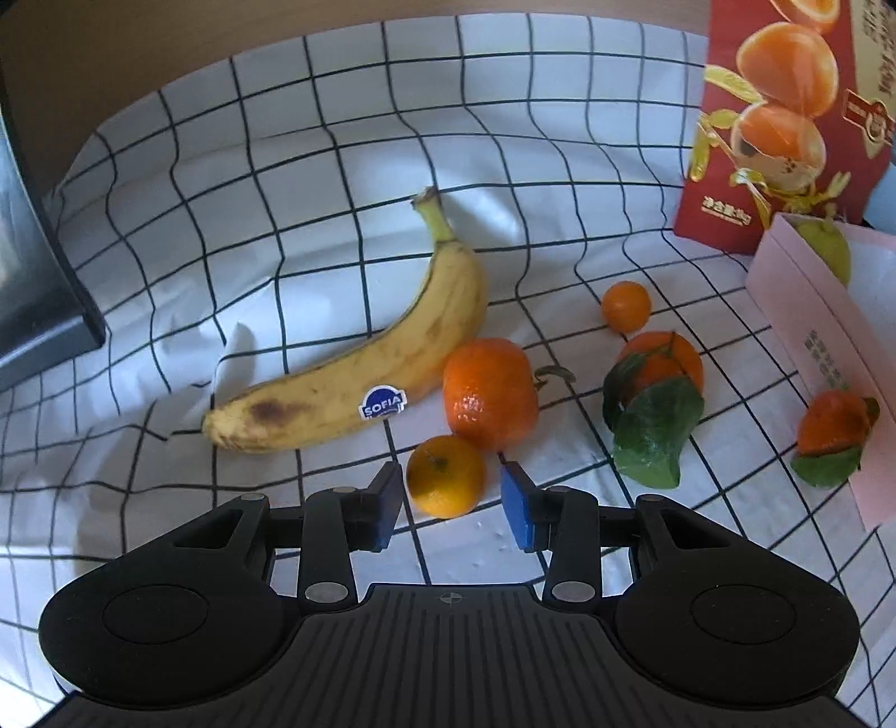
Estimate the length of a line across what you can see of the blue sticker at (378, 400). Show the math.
Actual size ≈ 2.1 cm
Edges: (360, 405), (406, 395)
Size in the image = √((406 - 360)² + (405 - 395)²) = 47 px
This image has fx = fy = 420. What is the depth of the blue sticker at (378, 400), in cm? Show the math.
Distance = focal length × actual size / size in the image = 420 × 2.1 / 47 = 18.8 cm
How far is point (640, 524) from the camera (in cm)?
8.1
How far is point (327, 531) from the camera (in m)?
0.078
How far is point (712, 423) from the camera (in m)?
0.187
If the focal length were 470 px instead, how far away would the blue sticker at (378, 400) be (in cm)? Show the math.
Distance = focal length × actual size / size in the image = 470 × 2.1 / 47 = 21.0 cm
